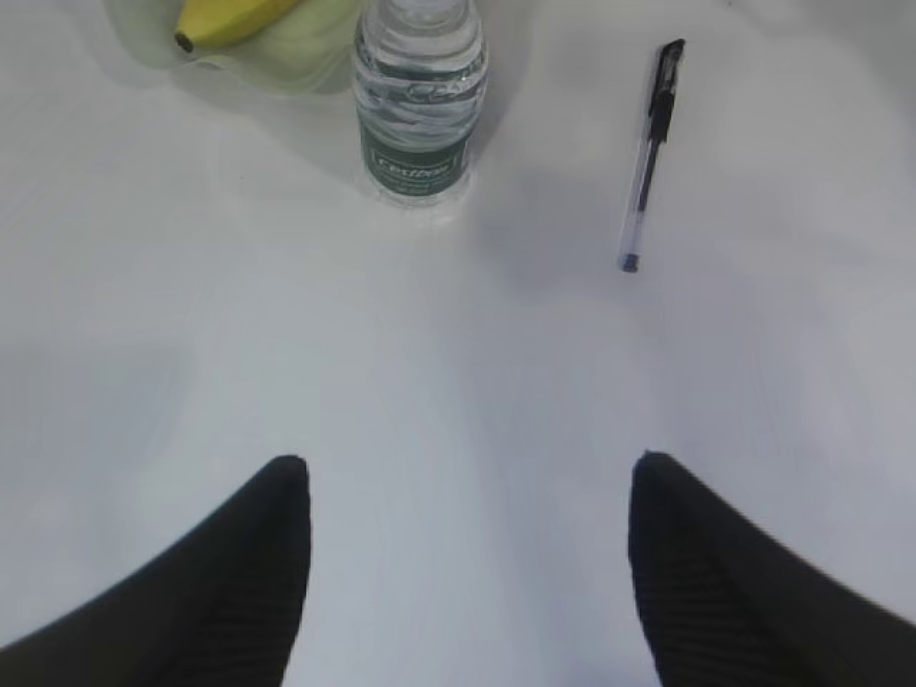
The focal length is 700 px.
Check the distance from my fingertips to the pen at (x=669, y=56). -> about 383 mm
For this frame, decide whether the end effector is aligned with the bottle to within 30 mm. -> no
I need the approach-axis distance from the fingertips to the bottle. -> about 188 mm
